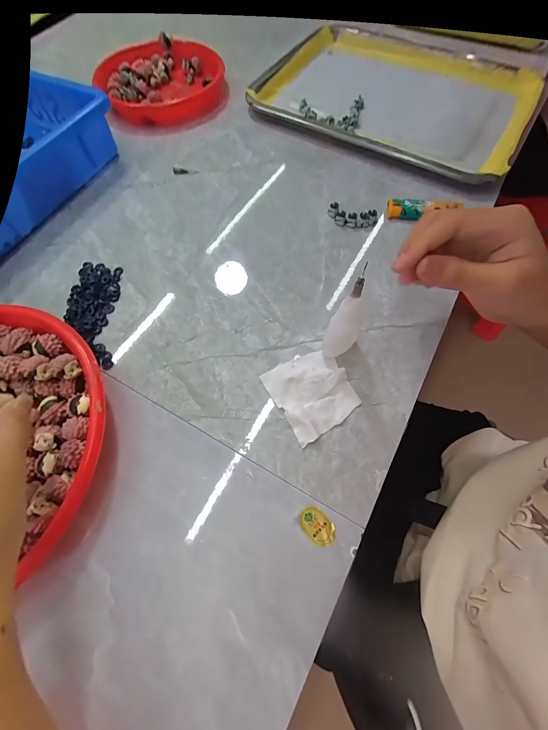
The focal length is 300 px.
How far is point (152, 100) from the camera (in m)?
0.401
